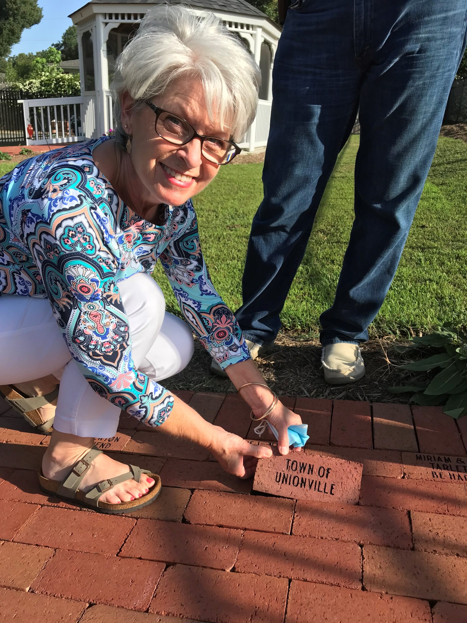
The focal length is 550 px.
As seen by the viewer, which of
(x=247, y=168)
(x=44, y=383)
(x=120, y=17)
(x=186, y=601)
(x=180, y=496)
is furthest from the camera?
(x=120, y=17)

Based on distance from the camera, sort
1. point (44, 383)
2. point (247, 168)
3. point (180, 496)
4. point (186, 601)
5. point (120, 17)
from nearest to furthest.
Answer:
point (186, 601)
point (180, 496)
point (44, 383)
point (247, 168)
point (120, 17)

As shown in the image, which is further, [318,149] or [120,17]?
[120,17]

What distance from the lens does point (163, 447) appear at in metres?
2.05

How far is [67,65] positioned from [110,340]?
3956 cm

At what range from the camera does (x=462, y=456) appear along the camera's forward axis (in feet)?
6.27

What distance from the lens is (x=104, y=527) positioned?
1659 mm

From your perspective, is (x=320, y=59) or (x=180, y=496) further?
(x=320, y=59)

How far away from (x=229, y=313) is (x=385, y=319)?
1251mm

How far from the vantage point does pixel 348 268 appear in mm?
2504

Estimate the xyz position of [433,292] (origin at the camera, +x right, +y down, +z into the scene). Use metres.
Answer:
(1.21, -0.12, 3.31)

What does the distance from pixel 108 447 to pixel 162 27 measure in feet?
4.71

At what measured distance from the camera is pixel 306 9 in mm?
2225

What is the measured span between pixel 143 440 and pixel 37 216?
1.00 metres

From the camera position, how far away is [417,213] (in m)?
5.46

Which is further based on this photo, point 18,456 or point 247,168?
point 247,168

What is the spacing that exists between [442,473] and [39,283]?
1.47 m

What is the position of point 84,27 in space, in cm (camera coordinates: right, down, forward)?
(-387, -733, 1419)

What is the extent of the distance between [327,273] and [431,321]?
1.07 m

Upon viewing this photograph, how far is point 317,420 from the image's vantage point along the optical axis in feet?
7.16

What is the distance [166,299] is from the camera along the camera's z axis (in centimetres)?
344

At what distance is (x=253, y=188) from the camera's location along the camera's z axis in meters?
7.56

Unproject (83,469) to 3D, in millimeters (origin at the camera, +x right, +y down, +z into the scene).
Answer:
(-490, 518, 1796)
